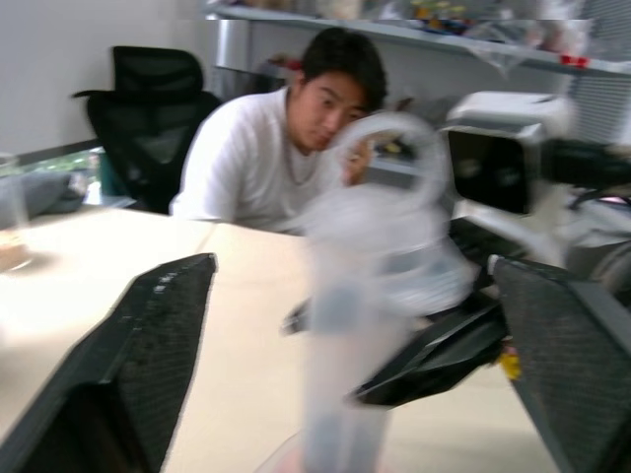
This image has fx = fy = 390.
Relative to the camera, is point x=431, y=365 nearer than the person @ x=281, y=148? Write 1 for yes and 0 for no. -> 1
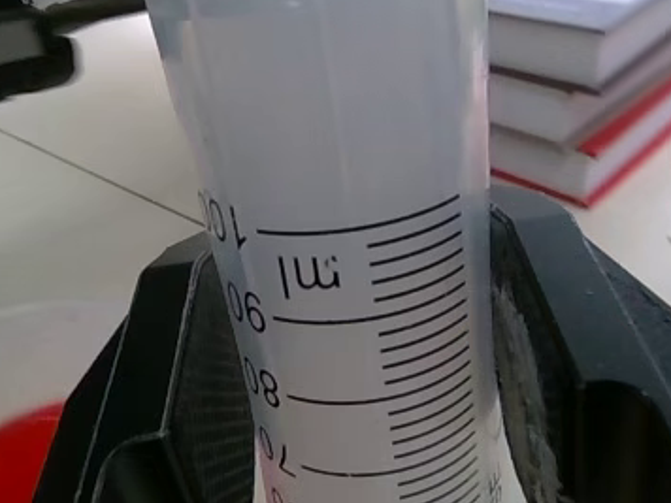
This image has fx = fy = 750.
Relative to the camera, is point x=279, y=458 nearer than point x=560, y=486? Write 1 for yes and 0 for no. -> 0
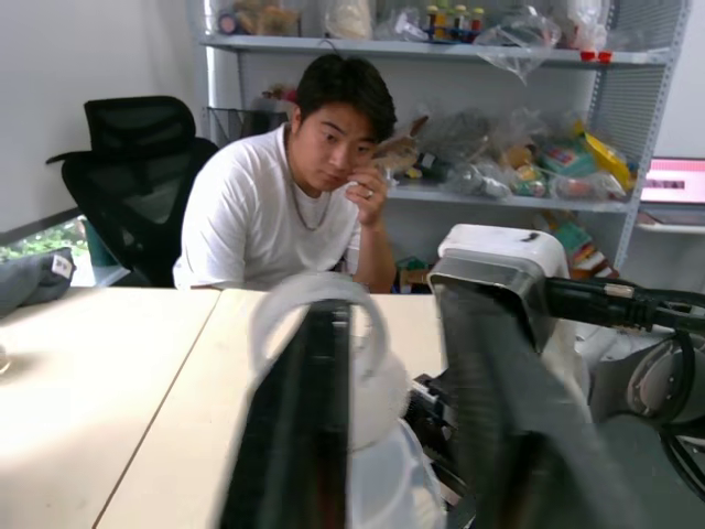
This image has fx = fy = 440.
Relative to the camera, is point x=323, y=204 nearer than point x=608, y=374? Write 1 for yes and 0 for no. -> 0
